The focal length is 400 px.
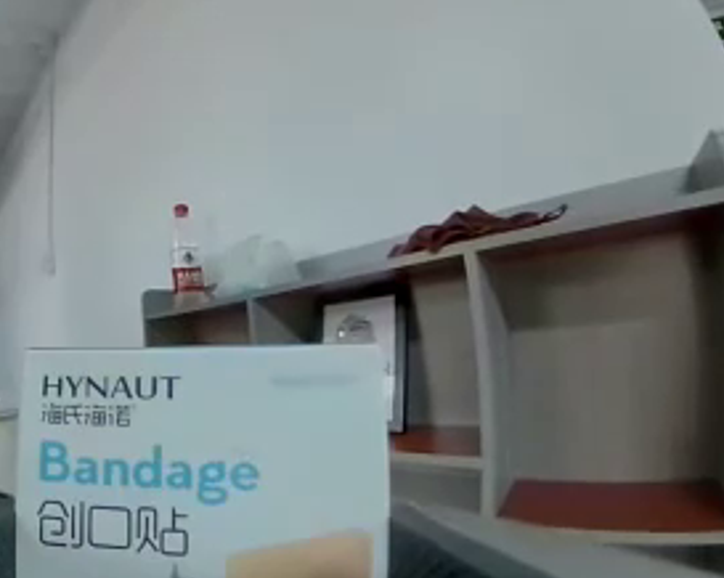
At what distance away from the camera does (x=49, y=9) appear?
1417 millimetres

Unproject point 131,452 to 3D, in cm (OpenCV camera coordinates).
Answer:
(-4.6, 3.5, 7.0)

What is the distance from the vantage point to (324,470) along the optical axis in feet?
0.301

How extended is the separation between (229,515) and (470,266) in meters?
0.387

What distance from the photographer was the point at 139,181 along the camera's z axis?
100.8 centimetres

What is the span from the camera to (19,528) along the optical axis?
5.4 centimetres

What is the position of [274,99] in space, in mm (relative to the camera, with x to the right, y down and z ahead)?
(-150, -375, 752)

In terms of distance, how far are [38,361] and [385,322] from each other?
54.3 centimetres

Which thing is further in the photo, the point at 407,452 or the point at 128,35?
the point at 128,35

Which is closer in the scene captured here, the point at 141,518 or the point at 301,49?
the point at 141,518

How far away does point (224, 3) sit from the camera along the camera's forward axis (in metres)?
0.842

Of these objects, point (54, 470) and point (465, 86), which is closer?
point (54, 470)

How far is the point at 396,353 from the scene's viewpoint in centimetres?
57.7

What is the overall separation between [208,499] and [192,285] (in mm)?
757

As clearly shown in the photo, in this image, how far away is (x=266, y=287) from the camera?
0.576 metres

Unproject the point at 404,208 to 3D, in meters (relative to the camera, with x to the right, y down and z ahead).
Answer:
(0.064, -0.117, 0.617)

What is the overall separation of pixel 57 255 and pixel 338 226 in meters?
1.391

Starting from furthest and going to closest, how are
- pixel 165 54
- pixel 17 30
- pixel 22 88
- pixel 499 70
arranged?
pixel 22 88 → pixel 17 30 → pixel 165 54 → pixel 499 70

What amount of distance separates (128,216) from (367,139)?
78.1 centimetres

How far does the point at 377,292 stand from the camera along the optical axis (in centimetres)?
61.7

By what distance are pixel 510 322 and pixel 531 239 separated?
5.92 inches

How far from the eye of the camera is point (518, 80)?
53.8cm

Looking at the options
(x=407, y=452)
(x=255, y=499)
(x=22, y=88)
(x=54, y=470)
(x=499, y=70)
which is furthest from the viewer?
(x=22, y=88)
